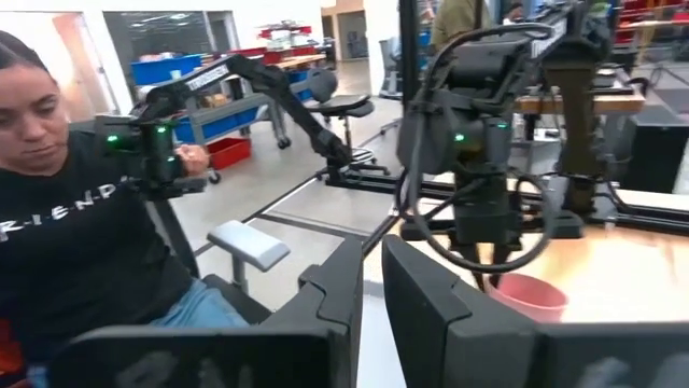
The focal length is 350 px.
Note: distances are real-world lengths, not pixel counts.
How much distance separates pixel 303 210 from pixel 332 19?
142.40 inches

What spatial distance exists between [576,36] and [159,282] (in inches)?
35.28

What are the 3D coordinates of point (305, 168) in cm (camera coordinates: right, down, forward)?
(-40.7, -25.6, 375.4)

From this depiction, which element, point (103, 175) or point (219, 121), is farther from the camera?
point (219, 121)

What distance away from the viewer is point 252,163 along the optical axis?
162.12 inches

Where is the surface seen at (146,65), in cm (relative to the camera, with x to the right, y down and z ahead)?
(-188.9, -122.5, 332.3)

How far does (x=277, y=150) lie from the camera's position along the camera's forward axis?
175.07 inches

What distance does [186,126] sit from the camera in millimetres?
3427

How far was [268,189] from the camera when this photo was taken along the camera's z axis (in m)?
3.351

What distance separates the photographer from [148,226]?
0.776m

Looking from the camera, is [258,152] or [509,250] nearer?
[509,250]

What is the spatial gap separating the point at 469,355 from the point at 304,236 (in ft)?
8.171

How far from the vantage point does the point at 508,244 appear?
14.37 inches

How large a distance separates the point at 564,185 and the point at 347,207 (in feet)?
6.964

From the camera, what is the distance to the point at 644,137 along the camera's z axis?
211.7cm

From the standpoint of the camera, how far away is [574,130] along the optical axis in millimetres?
614

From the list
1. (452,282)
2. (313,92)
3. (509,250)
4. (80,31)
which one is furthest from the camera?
(80,31)
